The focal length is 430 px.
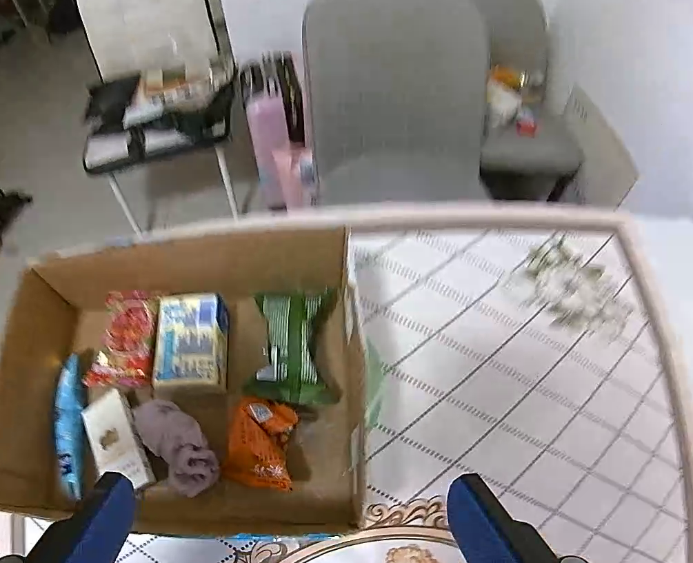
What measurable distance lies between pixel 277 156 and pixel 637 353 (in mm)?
891

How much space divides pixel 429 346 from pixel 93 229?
4.657 ft

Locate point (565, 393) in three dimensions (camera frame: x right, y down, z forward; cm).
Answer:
(24.1, 10.9, 40.8)

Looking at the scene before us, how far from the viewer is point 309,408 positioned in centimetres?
38.7

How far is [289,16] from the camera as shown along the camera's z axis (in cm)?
103.3

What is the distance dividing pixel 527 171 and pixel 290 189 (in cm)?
62.7

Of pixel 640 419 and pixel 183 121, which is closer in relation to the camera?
pixel 640 419

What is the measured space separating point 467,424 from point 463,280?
6.34 inches

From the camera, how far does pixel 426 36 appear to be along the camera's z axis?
73.2 cm

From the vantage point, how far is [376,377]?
0.412 metres

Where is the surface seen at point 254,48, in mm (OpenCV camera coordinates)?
(-242, -699, 1103)

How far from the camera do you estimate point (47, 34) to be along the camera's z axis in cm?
243.2

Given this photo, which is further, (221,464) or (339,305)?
(339,305)

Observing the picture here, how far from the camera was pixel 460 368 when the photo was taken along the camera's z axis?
16.51 inches

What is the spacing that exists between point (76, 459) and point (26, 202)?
1.707m

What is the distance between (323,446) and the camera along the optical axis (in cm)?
37.0

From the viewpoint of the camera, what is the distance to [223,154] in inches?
44.66

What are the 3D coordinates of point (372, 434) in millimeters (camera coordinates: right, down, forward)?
(27, 143, 384)

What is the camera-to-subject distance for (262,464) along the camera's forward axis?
0.315 metres

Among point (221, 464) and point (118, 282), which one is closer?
point (221, 464)

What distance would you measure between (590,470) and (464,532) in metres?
0.375

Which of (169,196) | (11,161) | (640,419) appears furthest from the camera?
(11,161)

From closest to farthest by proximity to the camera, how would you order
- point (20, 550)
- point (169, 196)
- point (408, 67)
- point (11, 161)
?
point (20, 550) → point (408, 67) → point (169, 196) → point (11, 161)
